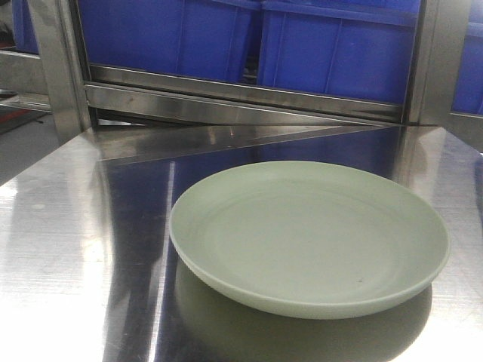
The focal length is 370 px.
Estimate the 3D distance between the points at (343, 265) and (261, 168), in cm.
15.8
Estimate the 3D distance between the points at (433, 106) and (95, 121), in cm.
61.0
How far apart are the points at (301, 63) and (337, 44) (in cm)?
7.2
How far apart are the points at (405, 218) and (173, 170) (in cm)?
58.5
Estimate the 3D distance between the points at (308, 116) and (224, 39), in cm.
23.4
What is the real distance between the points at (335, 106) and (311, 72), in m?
0.081
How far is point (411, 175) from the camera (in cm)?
68.0
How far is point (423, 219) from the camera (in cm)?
32.2
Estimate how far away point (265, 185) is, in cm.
41.3
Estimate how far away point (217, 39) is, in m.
0.745
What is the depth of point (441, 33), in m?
0.588
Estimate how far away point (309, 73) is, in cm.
70.4
